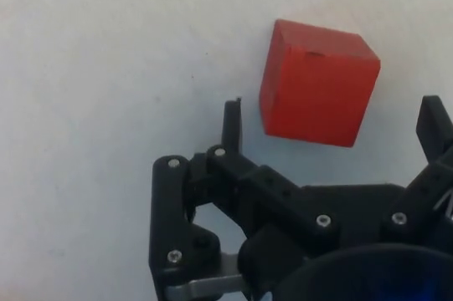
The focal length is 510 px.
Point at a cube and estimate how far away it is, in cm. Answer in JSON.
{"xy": [319, 82], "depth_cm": 25.1}
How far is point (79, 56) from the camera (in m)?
0.285
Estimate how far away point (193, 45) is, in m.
0.288
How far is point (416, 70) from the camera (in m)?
0.311
